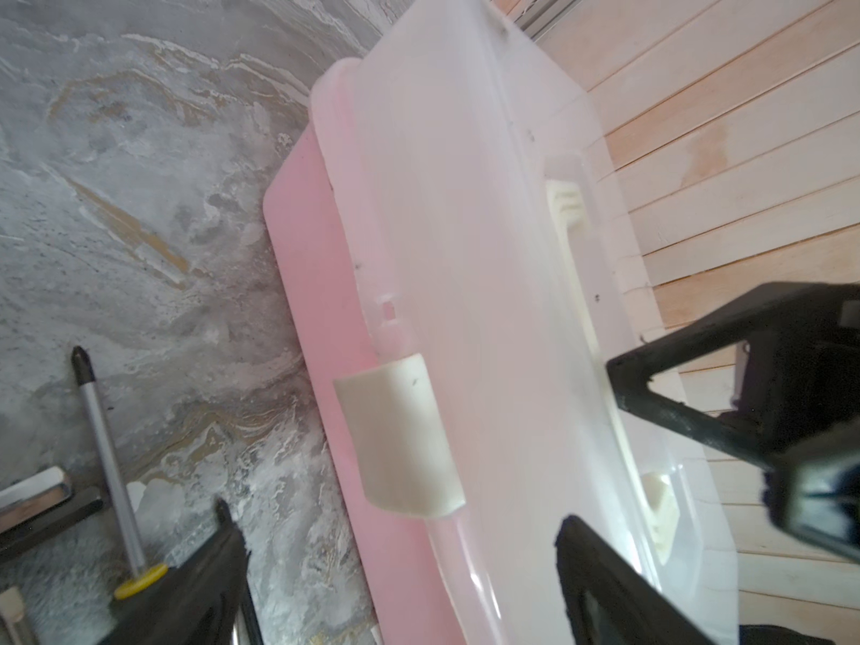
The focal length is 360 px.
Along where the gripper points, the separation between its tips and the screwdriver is 1.2 centimetres.
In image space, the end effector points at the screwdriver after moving down.
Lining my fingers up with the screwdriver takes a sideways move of 8.2 centimetres to the left.
